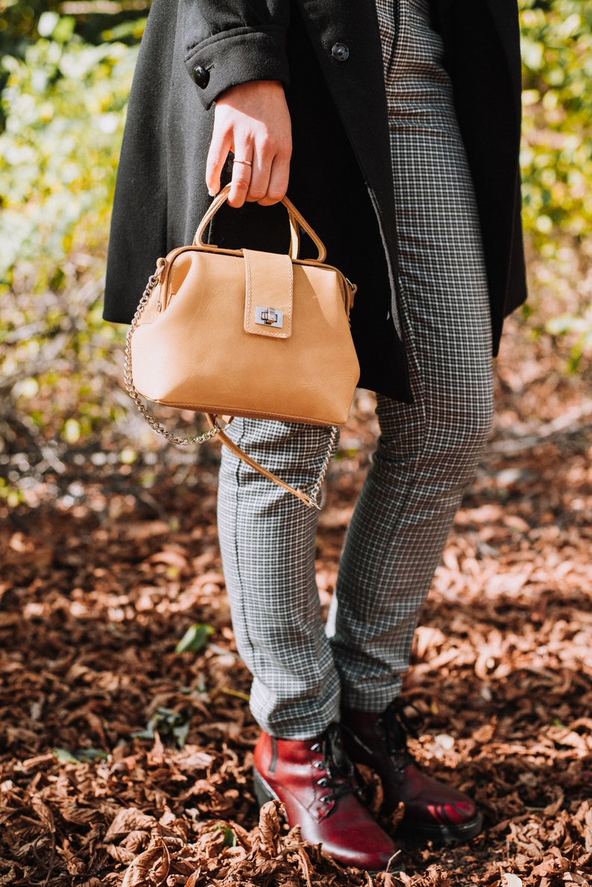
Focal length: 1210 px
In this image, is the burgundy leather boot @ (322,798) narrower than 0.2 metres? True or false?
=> True
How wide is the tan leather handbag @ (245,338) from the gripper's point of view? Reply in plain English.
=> Just about 0.25 metres.
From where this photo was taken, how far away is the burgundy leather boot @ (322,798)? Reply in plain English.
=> 1.39 metres.
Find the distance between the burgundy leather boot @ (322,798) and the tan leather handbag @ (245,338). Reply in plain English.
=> About 0.55 metres apart.
